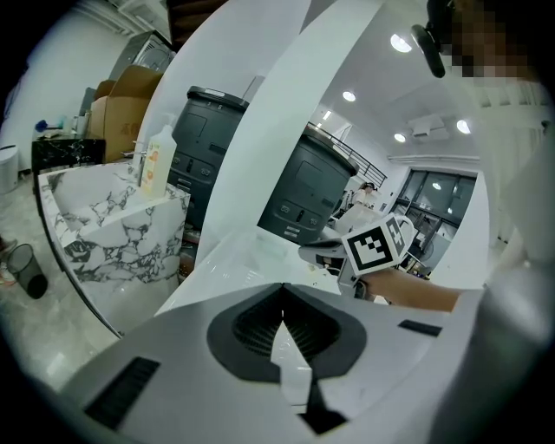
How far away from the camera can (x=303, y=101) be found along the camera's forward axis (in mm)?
351

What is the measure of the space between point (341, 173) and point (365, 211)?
2.788ft

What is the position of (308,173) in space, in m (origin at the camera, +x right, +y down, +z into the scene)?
(0.168, -0.275, 0.740)

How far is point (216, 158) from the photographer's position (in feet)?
2.322

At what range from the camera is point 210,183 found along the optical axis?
761 mm

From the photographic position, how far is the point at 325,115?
4916mm

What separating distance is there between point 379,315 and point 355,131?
7.485 metres

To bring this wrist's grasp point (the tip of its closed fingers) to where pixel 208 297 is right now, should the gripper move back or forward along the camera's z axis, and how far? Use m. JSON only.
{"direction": "forward", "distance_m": 0.092}

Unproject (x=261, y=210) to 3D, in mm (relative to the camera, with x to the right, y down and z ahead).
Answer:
(-69, -37, 486)

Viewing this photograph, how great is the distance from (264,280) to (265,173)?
1.129ft

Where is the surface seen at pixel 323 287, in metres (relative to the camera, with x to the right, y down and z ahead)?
(0.153, 0.239, 0.422)

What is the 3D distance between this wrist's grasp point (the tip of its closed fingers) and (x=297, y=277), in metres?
0.333

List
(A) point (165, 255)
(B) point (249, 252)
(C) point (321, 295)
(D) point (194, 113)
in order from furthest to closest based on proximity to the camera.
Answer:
(D) point (194, 113), (A) point (165, 255), (B) point (249, 252), (C) point (321, 295)

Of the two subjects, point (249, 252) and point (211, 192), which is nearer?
point (249, 252)

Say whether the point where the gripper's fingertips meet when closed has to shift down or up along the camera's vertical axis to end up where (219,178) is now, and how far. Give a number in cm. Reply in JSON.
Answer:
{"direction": "up", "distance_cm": 21.0}

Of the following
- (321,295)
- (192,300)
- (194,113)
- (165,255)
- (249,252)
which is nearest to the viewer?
(321,295)

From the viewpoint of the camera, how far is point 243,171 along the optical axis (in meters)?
0.439

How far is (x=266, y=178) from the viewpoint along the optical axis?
447 millimetres

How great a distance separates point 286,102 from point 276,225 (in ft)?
2.132

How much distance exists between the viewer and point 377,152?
530.6 cm

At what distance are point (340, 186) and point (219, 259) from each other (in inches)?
32.91

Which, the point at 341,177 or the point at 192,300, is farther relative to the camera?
the point at 341,177

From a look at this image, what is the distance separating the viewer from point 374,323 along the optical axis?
0.043 m

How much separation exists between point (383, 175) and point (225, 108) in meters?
8.063

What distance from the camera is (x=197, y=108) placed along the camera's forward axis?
22.91 inches

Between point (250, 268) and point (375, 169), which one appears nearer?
point (250, 268)

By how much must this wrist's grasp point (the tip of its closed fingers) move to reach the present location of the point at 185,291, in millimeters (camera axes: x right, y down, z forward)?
(-169, 68, 67)
